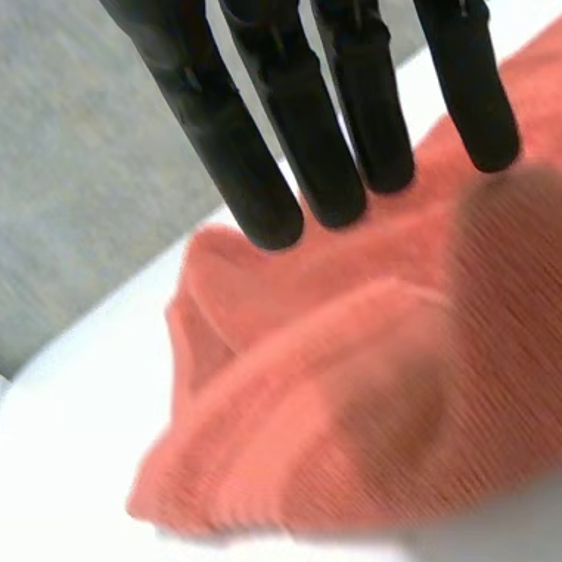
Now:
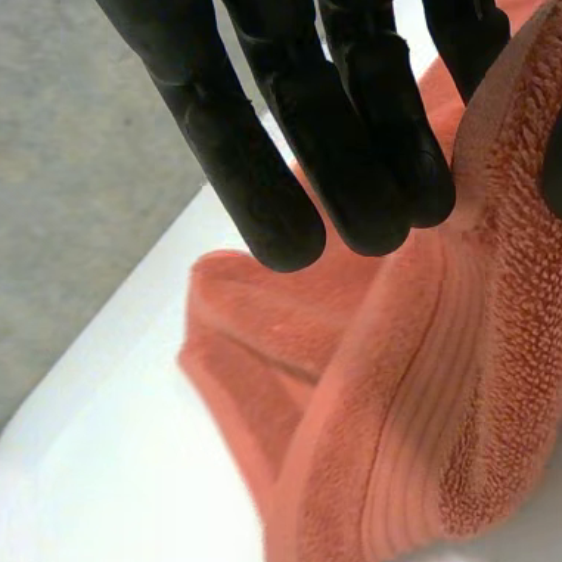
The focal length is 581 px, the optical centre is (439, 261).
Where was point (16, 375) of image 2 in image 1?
[53, 314]
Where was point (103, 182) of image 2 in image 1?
[166, 158]
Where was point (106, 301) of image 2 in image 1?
[145, 266]
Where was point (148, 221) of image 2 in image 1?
[197, 202]
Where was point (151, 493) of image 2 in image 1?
[104, 440]
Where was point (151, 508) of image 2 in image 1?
[99, 452]
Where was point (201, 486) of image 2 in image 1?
[141, 442]
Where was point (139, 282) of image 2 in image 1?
[174, 254]
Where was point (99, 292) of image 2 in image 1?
[140, 256]
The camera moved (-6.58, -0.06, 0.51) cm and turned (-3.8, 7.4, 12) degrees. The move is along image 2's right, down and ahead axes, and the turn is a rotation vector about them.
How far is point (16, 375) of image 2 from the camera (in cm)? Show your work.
In image 1: (53, 314)
Lens distortion: small
With the camera's turn undone = (53, 314) rotated by (3.8, -7.4, -12) degrees = (-43, 373)
Disparity in x = -43 - 16 = -59 px
Pixels from centre = -43 - 439 = -482 px
Depth = (focal length * move right - pixels from centre * move ahead) / disparity = (581 * (-6.58) - (-482) * 0.51) / (-59) = (-3822.98 - (-245.82)) / (-59) = -3577.16 / (-59) = 60.6 cm
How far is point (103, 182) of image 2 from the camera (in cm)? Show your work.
In image 1: (166, 158)
Lens distortion: small
With the camera's turn undone = (166, 158) rotated by (3.8, -7.4, -12) degrees = (43, 181)
Disparity in x = 43 - 103 = -60 px
Pixels from centre = 43 - 439 = -396 px
Depth = (focal length * move right - pixels from centre * move ahead) / disparity = (581 * (-6.58) - (-396) * 0.51) / (-60) = (-3822.98 - (-201.96)) / (-60) = -3621.02 / (-60) = 60.4 cm
